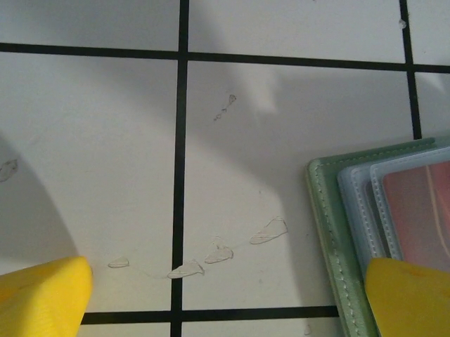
### how do i move the hand so it points straight at the pale reddish card, left/right and up/down
No need to be exact.
7 centimetres to the right, 2 centimetres up

